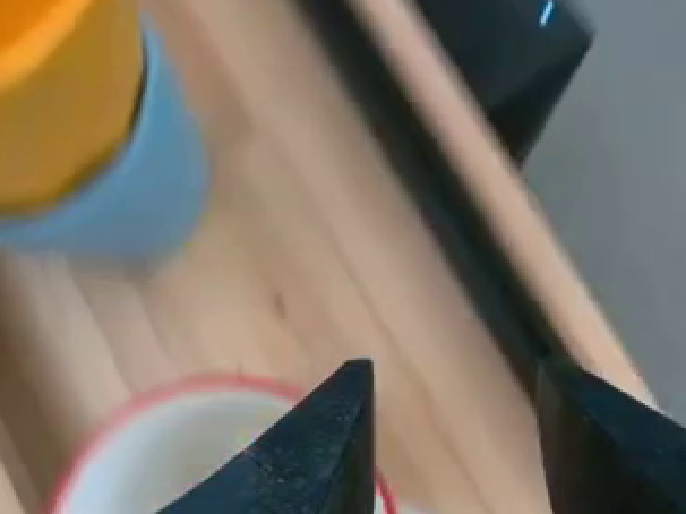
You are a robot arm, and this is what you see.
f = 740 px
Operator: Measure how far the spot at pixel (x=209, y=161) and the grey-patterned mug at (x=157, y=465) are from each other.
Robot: 14.2 centimetres
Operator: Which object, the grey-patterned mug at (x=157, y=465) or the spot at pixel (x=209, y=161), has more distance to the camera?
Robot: the spot at pixel (x=209, y=161)
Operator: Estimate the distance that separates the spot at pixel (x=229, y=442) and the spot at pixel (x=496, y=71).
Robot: 57.2 centimetres
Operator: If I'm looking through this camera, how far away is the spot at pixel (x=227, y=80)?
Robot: 31.0 centimetres
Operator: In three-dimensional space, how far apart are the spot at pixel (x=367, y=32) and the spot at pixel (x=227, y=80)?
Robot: 6.2 centimetres
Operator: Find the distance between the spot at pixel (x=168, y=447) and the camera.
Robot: 18.6 centimetres
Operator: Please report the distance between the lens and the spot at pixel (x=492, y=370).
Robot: 27.8 centimetres
